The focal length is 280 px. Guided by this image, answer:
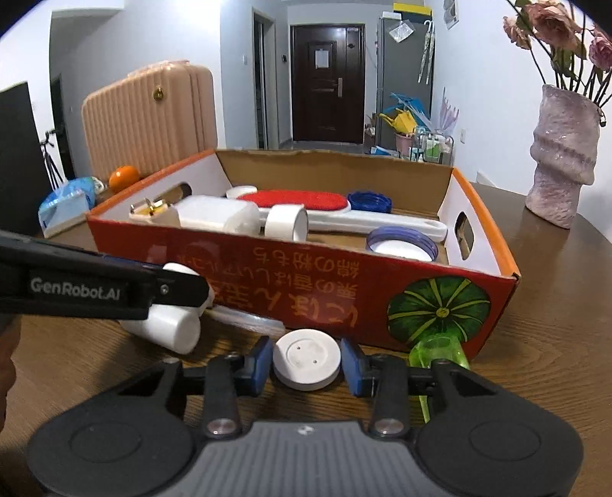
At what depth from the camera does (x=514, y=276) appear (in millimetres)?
121

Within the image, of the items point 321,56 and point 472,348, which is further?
point 321,56

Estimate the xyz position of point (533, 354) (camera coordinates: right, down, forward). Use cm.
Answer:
(16.9, 5.9, 15.7)

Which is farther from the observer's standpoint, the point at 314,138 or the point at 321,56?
the point at 314,138

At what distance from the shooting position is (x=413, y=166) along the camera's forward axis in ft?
0.990

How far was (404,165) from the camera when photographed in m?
0.304

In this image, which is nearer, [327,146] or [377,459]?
[377,459]

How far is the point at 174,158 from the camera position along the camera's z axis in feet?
1.519

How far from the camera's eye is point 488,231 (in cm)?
16.8

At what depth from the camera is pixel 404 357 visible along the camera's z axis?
166 millimetres

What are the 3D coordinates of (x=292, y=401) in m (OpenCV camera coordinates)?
(-0.009, 0.069, 0.146)

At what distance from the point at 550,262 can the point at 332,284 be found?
12.07 inches

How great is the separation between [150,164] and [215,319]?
450 mm

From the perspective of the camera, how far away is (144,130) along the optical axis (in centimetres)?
43.2

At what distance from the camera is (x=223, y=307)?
0.196m

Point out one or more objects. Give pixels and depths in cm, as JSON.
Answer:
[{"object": "white disc", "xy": [307, 359], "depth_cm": 15.2}, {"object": "box", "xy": [267, 291], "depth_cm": 17.1}]

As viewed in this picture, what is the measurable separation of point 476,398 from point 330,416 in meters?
0.095

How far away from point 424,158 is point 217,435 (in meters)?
2.010
